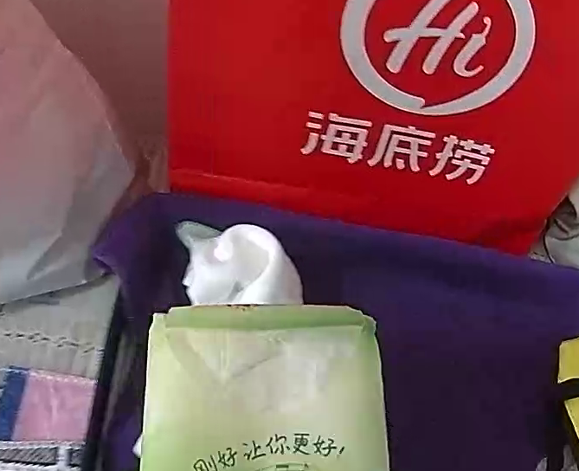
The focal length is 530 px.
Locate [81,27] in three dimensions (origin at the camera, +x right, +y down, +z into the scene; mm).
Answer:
(-117, -128, 280)

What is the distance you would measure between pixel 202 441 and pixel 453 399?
20.5 cm

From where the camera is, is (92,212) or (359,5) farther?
(92,212)

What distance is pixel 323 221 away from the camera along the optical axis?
0.949 feet

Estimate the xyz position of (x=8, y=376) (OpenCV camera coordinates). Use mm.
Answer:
(-140, 65, 231)

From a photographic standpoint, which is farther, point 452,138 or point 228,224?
point 228,224

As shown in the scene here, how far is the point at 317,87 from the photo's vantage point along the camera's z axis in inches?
9.26

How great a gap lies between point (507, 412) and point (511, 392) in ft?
0.044

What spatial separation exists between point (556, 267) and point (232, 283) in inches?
8.49

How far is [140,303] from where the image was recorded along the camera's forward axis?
24.6 centimetres

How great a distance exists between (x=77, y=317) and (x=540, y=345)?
0.890 feet

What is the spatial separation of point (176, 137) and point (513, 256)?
20.5 centimetres

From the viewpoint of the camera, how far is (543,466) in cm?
24.7

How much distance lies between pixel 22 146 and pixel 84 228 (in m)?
0.065

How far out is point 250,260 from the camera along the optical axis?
21.6 centimetres

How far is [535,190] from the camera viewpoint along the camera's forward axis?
0.907 ft

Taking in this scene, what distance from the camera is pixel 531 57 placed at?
21.6cm

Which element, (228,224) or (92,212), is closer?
(92,212)

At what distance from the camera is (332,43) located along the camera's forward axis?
217 millimetres

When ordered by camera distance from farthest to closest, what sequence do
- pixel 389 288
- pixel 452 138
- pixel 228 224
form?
pixel 389 288, pixel 228 224, pixel 452 138

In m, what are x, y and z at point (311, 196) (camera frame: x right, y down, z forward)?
(0.012, -0.021, 0.284)

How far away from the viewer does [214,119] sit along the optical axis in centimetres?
25.0

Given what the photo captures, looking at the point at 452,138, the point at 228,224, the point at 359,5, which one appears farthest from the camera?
the point at 228,224
